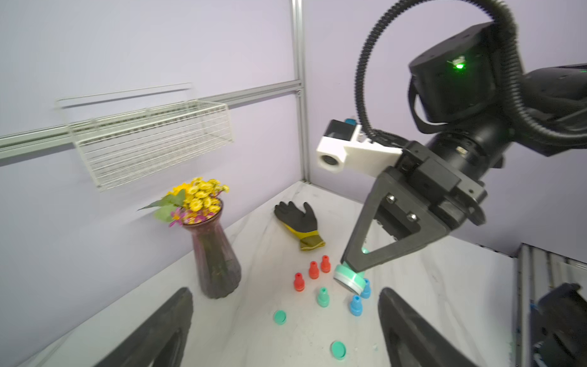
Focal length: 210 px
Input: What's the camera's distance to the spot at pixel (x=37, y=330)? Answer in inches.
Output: Roughly 17.6 inches from the viewpoint.
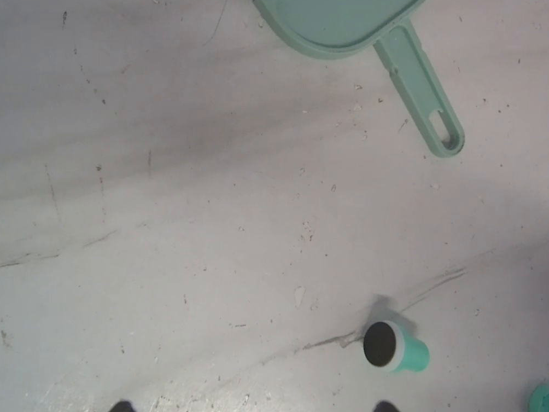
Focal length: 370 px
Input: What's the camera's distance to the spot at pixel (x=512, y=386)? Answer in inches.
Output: Roughly 10.2 inches from the viewpoint.
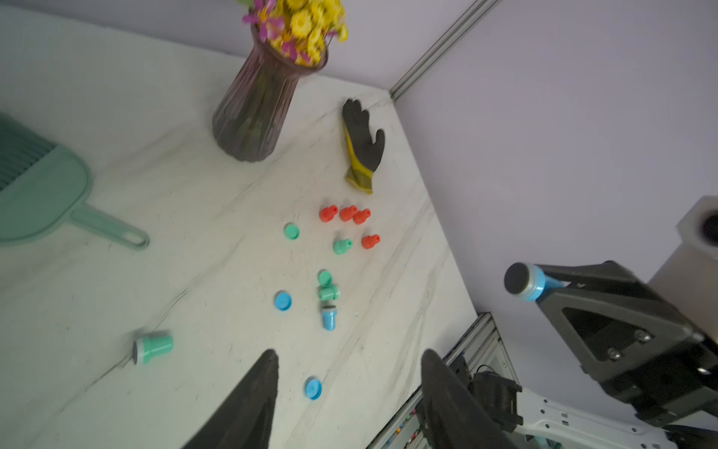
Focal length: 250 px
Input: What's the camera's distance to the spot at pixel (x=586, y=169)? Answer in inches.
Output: Roughly 21.8 inches from the viewpoint.
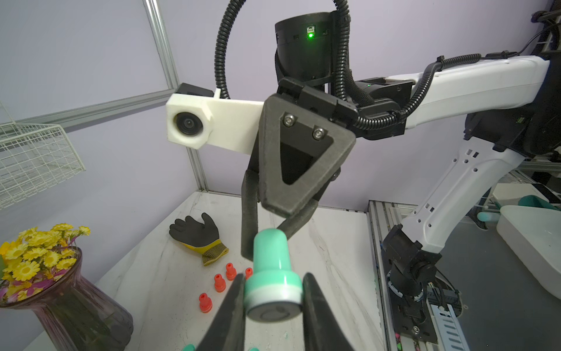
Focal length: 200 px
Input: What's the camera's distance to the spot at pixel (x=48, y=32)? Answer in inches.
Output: Roughly 16.5 inches from the viewpoint.
